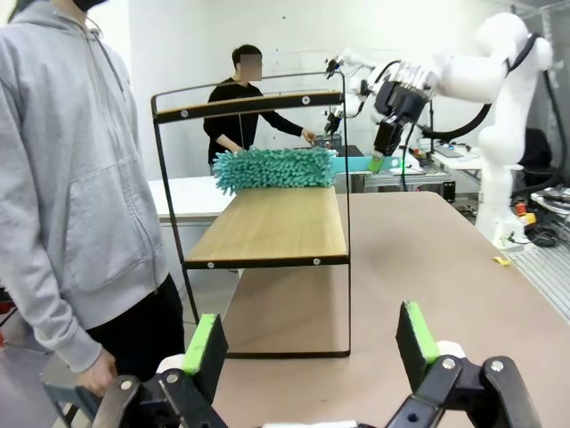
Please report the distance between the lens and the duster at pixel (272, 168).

660 millimetres.

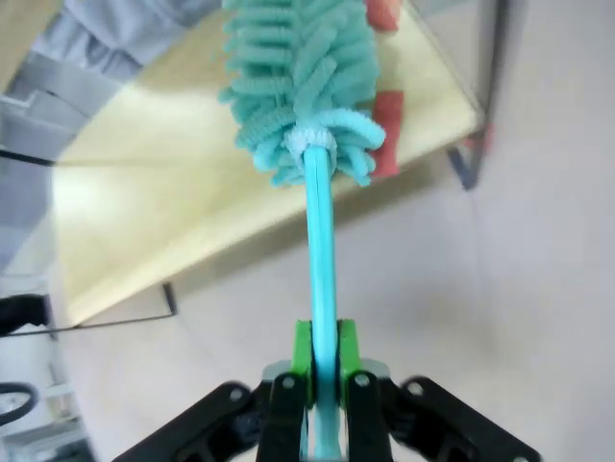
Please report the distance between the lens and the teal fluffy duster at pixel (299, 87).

142 millimetres.

